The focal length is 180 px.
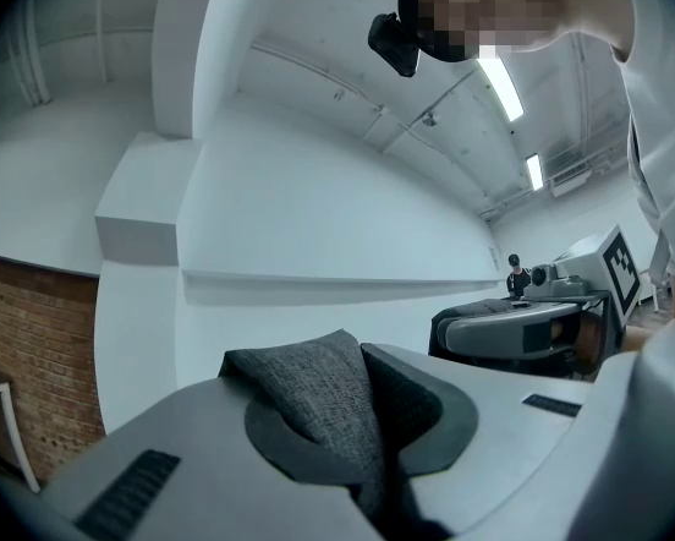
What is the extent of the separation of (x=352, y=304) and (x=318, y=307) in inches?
11.60

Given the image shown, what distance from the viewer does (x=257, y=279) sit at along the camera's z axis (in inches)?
44.13

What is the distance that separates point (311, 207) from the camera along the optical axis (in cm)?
132.5

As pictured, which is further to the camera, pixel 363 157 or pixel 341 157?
pixel 363 157

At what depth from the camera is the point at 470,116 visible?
165.1cm

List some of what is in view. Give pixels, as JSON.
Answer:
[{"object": "grey fabric strap", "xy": [319, 409]}]

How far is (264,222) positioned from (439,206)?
262.7cm

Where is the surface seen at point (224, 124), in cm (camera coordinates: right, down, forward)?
(-93.5, -113.8, 111.1)

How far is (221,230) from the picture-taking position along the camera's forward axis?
96.9cm

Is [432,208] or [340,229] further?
[432,208]

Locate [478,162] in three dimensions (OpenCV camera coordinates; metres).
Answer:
(2.459, -1.890, 2.382)

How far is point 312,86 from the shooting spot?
1.34 metres

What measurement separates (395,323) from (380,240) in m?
0.78

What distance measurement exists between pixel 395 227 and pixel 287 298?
1.25 metres

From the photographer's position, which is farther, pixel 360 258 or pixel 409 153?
pixel 409 153

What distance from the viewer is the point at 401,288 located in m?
1.78

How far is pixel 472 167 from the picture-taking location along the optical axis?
8.192 ft

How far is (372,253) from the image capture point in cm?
151.0
